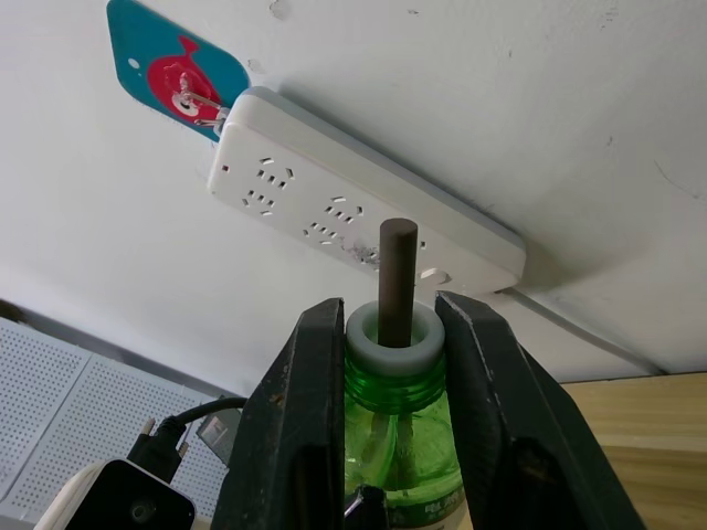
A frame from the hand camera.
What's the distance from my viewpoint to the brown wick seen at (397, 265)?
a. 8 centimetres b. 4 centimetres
a.

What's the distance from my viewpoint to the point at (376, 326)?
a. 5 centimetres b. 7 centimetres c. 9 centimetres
c.

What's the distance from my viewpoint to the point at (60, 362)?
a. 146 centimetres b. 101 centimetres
b.

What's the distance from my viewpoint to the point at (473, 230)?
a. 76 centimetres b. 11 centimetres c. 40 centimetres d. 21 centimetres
d.

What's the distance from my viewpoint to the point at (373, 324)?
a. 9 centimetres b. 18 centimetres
a.

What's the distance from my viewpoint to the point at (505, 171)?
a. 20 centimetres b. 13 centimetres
a.

